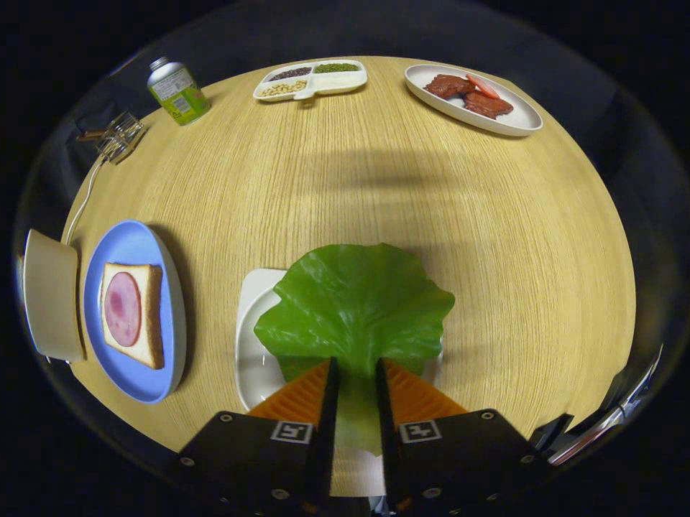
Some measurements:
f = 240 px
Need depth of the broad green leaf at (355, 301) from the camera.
Depth: 6 inches.
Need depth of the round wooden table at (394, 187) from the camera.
Depth: 7 inches.
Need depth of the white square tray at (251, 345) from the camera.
Depth: 6 inches.
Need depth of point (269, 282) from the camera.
Depth: 6 inches.
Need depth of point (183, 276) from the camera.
Depth: 7 inches.
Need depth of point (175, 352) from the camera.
Depth: 5 inches.
